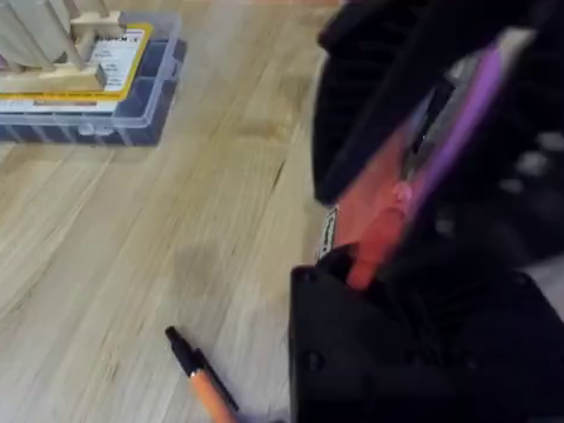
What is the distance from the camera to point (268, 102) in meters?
0.375

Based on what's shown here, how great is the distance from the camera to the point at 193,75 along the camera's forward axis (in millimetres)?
399

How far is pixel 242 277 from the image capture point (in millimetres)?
294

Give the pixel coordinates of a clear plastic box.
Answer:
(129, 122)

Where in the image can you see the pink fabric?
[463, 112]

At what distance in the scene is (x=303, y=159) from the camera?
0.342 meters

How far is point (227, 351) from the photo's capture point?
0.883 feet

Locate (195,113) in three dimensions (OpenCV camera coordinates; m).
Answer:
(-0.075, -0.086, 0.375)

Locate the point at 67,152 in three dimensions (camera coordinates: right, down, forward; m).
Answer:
(-0.182, -0.050, 0.364)

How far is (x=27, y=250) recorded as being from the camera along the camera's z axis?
318 millimetres

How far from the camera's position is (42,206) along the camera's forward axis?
337 millimetres

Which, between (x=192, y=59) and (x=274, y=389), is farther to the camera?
(x=192, y=59)

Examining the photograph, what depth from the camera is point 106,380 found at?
10.46 inches

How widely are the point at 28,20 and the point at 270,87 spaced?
0.191 m

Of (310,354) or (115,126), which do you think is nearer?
(310,354)

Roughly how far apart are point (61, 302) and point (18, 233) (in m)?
0.074

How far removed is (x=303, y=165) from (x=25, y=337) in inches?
9.04

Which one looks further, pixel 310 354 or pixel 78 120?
pixel 78 120

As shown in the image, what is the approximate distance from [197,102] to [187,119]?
20mm
